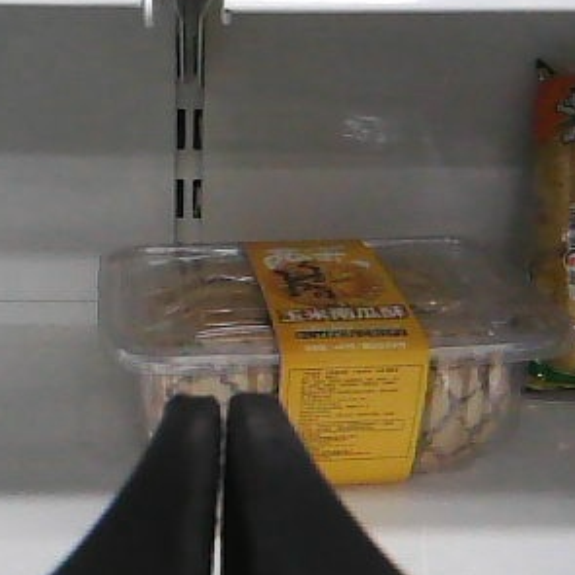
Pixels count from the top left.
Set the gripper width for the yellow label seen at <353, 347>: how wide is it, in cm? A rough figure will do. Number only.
7

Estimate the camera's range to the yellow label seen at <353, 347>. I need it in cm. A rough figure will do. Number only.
46

